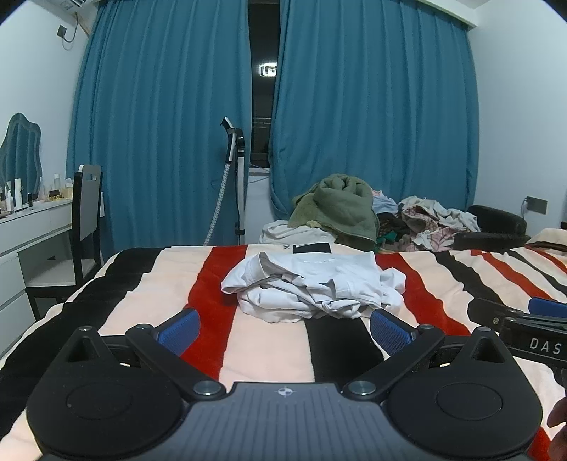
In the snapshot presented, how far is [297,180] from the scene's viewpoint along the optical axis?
1.638 metres

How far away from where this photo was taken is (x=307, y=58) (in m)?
1.393

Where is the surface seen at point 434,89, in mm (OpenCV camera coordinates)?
(1117, -1207, 1499)

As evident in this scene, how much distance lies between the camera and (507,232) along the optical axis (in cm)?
129.8

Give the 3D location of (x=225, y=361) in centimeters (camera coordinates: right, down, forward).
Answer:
(-7.5, 13.9, 30.5)

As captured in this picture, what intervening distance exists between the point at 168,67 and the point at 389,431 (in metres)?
1.931

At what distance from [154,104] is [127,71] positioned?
15.48 inches

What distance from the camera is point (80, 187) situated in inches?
35.15

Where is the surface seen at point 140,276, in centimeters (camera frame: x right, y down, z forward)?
(-29.0, 5.3, 47.0)

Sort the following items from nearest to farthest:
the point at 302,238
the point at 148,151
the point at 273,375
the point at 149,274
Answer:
the point at 273,375 → the point at 149,274 → the point at 302,238 → the point at 148,151

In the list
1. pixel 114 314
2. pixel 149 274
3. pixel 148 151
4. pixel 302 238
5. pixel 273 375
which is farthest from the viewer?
pixel 148 151

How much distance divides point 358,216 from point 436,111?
1.251 metres

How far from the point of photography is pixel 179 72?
1.325m

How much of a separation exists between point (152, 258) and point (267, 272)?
0.971 feet

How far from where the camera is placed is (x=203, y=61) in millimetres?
1328

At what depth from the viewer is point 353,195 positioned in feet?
3.922

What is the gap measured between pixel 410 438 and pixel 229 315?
1.270ft

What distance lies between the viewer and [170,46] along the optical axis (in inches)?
49.25

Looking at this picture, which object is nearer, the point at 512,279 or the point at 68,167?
the point at 512,279

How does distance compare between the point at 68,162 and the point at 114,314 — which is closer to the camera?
the point at 114,314

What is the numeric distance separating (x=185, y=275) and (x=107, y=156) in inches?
59.66

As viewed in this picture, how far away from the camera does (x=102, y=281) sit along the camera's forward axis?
41.9 cm

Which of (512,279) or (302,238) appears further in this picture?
(302,238)
